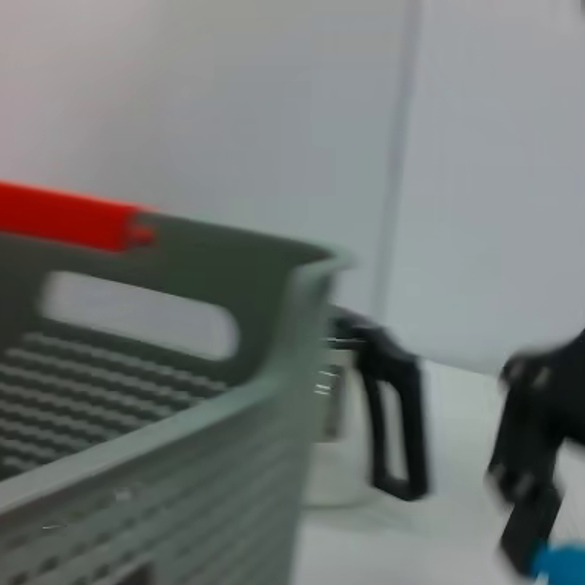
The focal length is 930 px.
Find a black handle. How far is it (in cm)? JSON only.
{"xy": [384, 359], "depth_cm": 55.8}
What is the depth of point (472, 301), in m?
0.957
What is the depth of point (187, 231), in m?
0.424
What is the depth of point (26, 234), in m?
0.464
